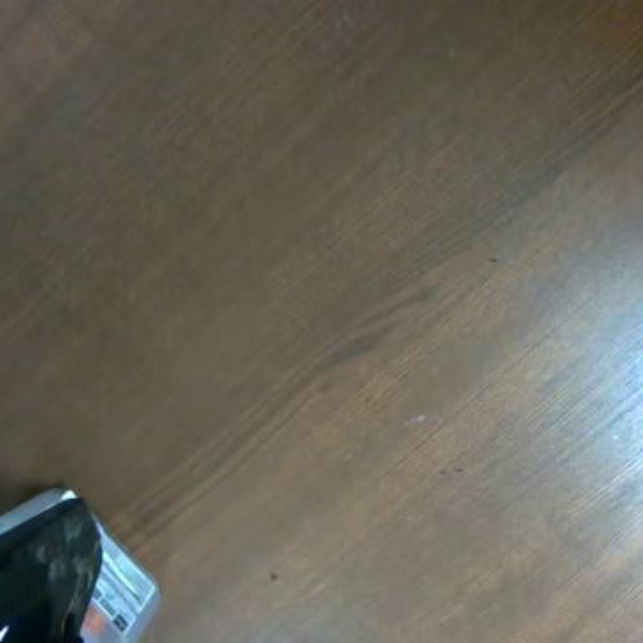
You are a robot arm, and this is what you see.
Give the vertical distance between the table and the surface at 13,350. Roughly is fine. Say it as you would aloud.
Zero millimetres
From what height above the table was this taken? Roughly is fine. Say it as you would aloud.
Three hundred ninety-five millimetres
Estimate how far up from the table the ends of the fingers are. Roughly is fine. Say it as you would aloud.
Three hundred three millimetres
